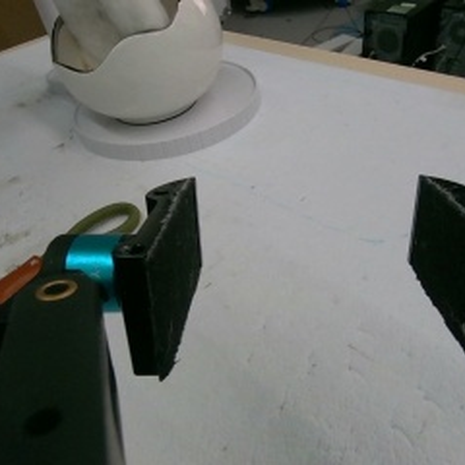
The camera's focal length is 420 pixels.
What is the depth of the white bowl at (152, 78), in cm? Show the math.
Actual span ≈ 12.1 cm
Edge pixels: (59, 78), (220, 53)
Span in pixels = √((220 − 59)² + (78 − 53)²) = 163 px
Distance from the camera = focal length × actual span / span in pixels = 420 × 12.1 / 163 = 31.2 cm
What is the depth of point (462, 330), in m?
0.090
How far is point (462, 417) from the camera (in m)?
0.168
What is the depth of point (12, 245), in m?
0.273
